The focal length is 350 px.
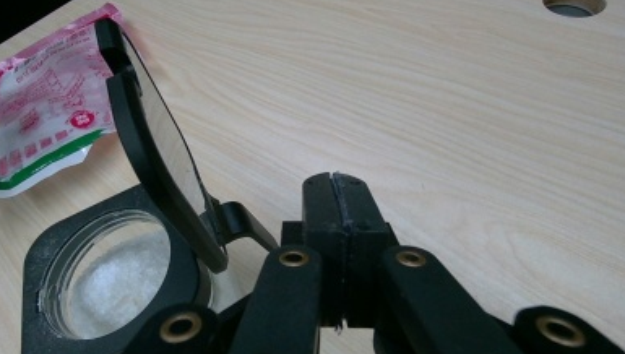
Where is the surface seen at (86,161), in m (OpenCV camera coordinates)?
(-0.194, -0.013, 0.296)

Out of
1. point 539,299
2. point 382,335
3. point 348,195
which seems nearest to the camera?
point 382,335

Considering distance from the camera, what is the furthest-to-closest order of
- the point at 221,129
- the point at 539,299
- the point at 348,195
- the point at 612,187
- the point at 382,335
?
1. the point at 221,129
2. the point at 612,187
3. the point at 539,299
4. the point at 348,195
5. the point at 382,335

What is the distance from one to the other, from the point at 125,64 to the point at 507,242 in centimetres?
21.9

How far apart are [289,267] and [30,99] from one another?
0.377 meters

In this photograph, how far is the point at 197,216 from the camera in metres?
0.075

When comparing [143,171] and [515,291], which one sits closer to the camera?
[143,171]

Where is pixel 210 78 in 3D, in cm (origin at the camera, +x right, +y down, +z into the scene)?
(-9.9, -9.5, 33.8)

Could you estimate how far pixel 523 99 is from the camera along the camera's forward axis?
0.275 meters

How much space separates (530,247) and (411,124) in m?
0.117

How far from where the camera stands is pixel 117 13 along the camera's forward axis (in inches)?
15.84

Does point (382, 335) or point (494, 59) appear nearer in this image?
point (382, 335)

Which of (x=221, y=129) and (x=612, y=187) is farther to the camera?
(x=221, y=129)

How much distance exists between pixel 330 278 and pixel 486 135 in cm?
22.4

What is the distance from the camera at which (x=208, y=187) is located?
26.5 cm

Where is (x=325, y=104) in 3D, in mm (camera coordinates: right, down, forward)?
(11, -61, 298)

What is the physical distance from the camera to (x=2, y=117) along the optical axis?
0.317 m

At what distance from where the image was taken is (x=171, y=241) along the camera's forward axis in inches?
5.82

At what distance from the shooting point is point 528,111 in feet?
0.882

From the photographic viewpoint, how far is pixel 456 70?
301mm

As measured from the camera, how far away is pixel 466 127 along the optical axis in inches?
10.50

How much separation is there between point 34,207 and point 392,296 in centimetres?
31.8

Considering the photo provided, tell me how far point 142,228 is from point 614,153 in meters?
0.297
